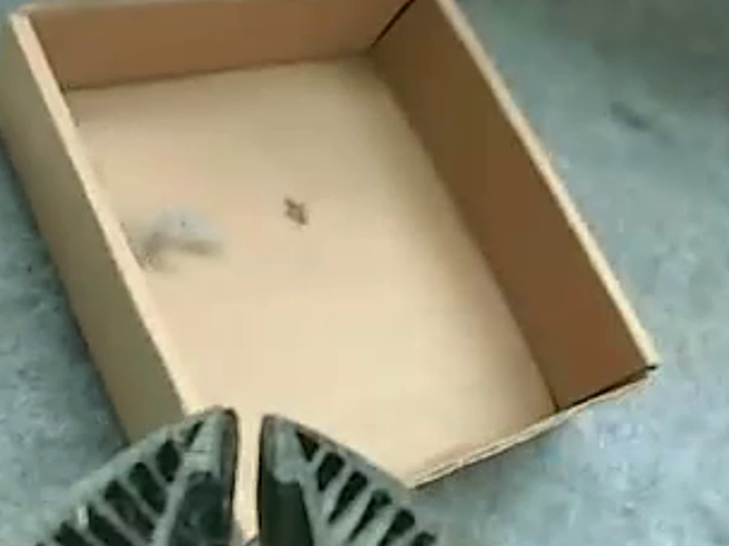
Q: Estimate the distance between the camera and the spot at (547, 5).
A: 43.6 centimetres
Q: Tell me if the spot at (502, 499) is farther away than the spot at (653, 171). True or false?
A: false
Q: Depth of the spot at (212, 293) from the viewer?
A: 30.7 centimetres
